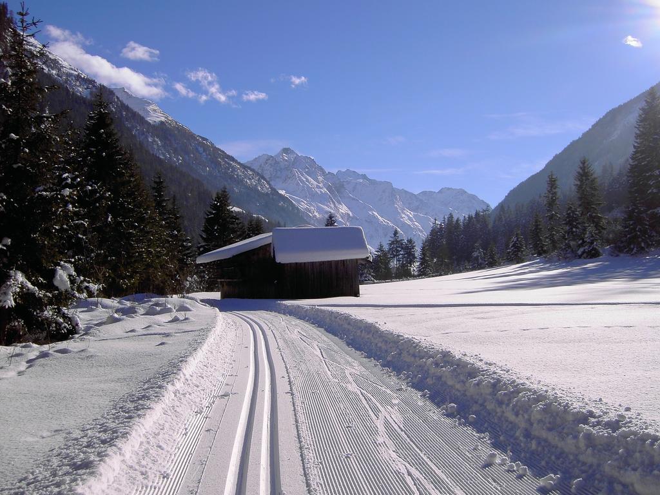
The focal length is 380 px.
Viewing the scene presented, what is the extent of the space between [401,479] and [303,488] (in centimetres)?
79

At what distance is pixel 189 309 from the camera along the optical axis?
13688 millimetres

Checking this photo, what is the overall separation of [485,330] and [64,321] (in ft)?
34.7

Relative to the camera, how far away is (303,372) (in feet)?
20.7

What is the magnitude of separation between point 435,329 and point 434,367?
12.9 ft

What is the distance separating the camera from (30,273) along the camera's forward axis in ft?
30.3

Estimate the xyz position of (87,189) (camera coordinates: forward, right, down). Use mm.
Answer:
(14930, -9521, -2289)

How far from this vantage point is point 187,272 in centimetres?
3328

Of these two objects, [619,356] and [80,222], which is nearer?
[619,356]

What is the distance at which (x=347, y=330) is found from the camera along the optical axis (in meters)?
10.5

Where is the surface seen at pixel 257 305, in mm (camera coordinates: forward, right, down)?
(22000, -4192, 3335)

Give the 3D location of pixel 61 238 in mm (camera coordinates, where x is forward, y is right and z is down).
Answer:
(10125, -7143, -249)

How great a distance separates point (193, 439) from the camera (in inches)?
145

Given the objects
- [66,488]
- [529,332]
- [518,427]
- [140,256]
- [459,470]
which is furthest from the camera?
[140,256]

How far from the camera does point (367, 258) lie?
89.7 feet

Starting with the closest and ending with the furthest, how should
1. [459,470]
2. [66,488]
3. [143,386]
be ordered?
[66,488] → [459,470] → [143,386]

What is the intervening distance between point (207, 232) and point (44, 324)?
1303 inches

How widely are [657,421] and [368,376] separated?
12.2ft

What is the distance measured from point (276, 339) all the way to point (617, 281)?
22.0 meters

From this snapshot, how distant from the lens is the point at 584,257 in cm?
3822

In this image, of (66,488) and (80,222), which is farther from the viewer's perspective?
(80,222)

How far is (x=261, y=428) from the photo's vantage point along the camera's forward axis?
3.97 m

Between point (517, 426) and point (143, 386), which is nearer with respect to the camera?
point (517, 426)
